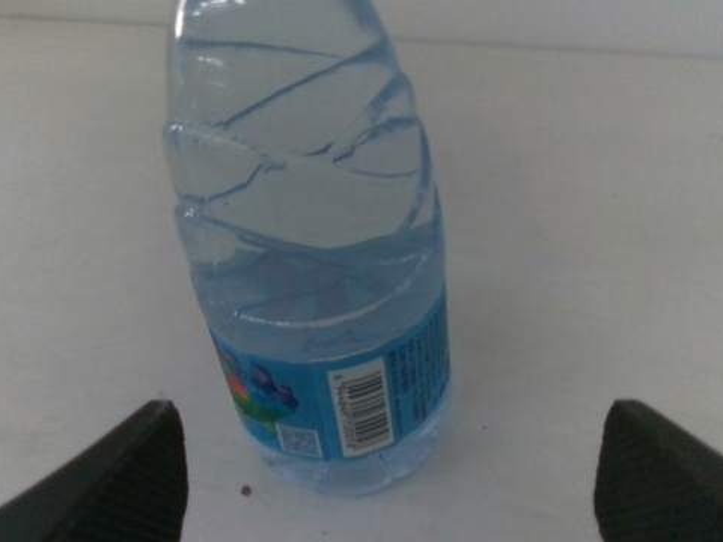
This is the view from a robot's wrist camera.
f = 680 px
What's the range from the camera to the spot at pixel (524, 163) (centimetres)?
34.0
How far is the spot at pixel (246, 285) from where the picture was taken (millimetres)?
156
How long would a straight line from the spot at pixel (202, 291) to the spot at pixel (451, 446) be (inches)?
3.7
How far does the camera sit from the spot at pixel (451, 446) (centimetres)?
21.2
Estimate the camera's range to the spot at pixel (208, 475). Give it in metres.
0.214
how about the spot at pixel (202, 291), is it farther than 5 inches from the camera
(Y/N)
Y
